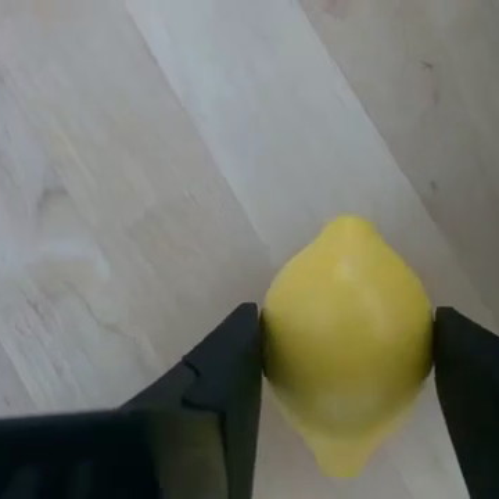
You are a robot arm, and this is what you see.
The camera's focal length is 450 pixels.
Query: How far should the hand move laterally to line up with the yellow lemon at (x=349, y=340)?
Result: left by 0.4 centimetres
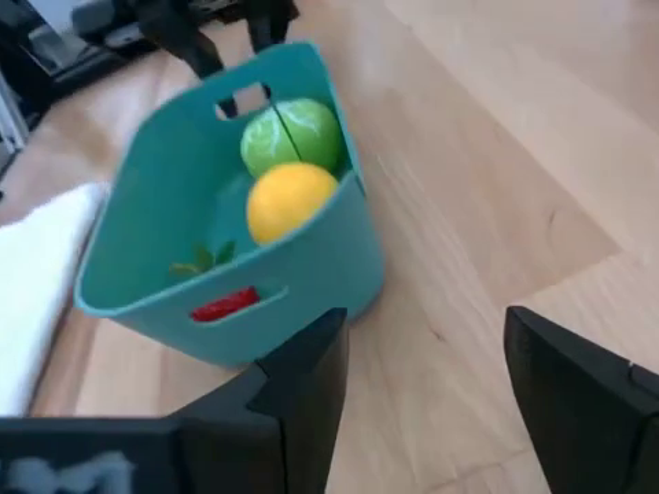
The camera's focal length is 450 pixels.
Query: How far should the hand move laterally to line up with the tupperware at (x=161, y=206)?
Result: left by 11.8 centimetres
